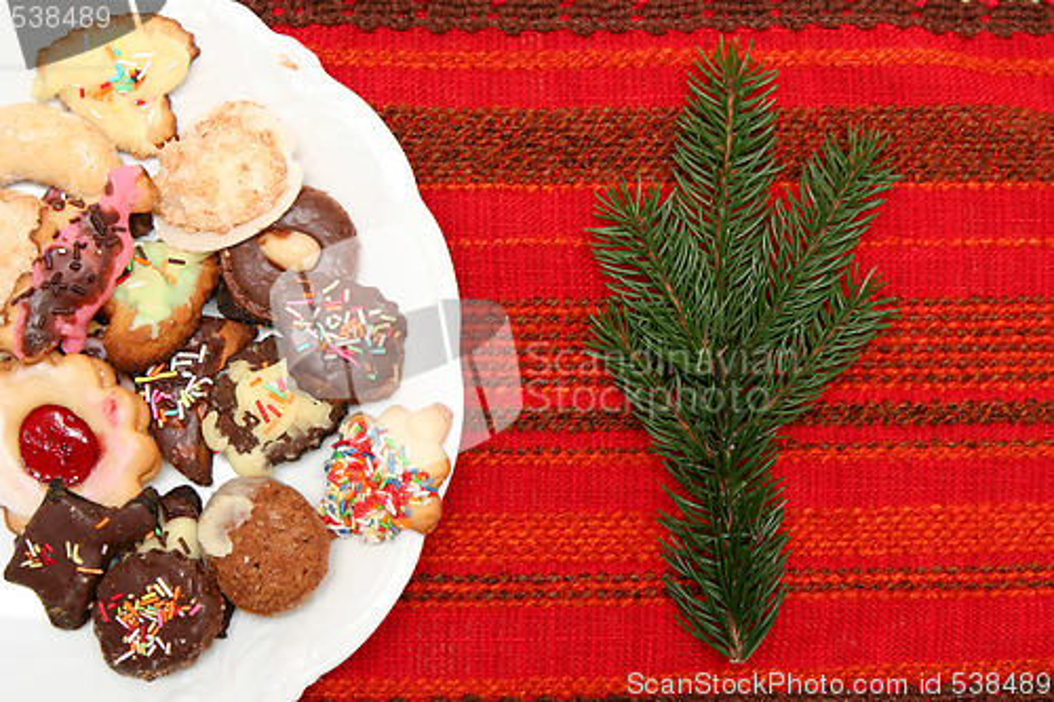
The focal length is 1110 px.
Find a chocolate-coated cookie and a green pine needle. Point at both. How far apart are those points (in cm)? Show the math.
Chocolate-coated cookie: at (264, 412), depth ≈ 37.5 cm
Green pine needle: at (734, 327), depth ≈ 38.2 cm
Offset in the image plane ≈ 16.3 cm
Depth offset = 38.2 - 37.5 = 0.7 cm
Total distance = sqrt(offset in the image plane^2 + depth offset^2) = sqrt(16.3^2 + 0.7^2) = 16.3 cm
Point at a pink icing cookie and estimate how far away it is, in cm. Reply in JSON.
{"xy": [79, 270], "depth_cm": 36.0}
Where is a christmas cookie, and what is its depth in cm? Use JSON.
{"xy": [190, 395], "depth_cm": 38.1}
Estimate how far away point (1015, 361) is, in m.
0.413
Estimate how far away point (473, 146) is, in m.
0.412
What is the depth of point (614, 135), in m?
0.412
